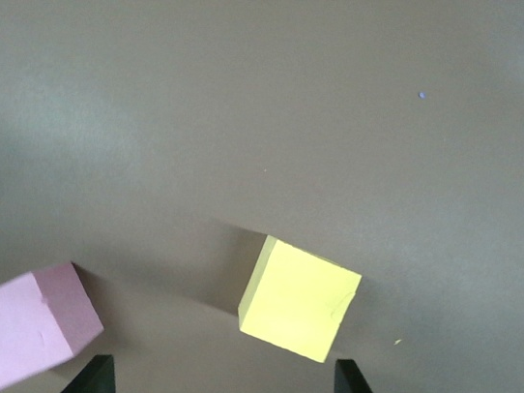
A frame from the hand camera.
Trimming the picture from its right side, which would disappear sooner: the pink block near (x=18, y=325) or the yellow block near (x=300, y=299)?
The yellow block.
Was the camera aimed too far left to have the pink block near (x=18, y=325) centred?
No.
